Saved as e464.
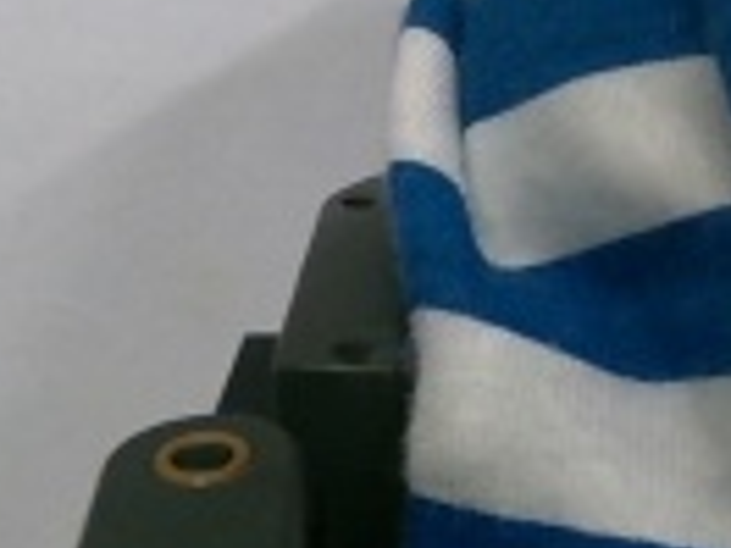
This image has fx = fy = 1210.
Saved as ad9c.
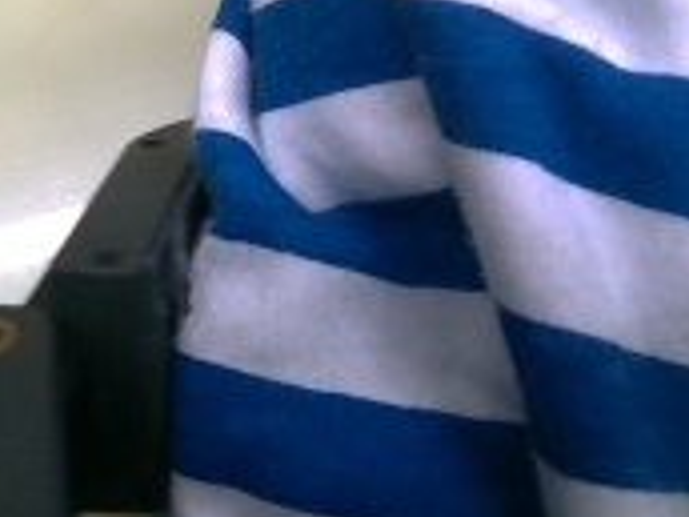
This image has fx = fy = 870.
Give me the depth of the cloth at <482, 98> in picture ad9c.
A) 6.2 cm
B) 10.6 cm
A
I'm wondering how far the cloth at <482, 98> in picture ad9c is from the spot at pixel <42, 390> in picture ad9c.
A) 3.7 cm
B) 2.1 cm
A
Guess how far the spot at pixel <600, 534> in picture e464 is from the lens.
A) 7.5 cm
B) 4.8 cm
A
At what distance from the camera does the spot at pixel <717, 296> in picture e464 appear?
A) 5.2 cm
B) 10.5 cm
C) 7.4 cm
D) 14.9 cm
C
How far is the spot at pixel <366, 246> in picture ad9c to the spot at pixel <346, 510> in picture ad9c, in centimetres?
2.1 cm
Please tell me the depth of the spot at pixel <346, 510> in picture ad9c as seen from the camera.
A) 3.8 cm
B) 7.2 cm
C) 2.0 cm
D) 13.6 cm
B
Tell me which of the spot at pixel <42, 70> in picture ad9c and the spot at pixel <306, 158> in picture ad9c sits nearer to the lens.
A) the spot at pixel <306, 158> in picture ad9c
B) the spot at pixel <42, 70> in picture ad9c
A
